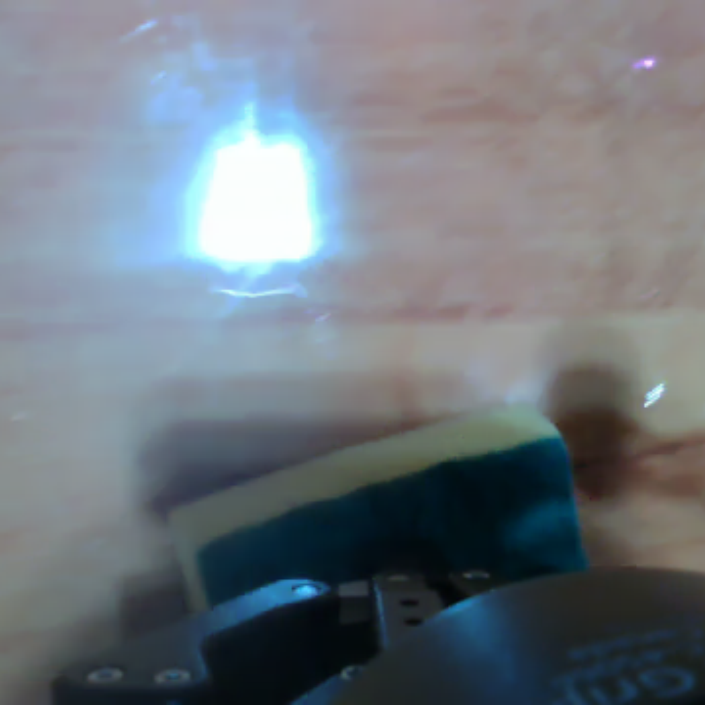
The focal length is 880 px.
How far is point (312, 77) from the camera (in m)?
0.240
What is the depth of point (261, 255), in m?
0.242
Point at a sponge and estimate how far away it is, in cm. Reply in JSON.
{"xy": [447, 498], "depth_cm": 20.5}
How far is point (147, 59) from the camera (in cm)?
23.8
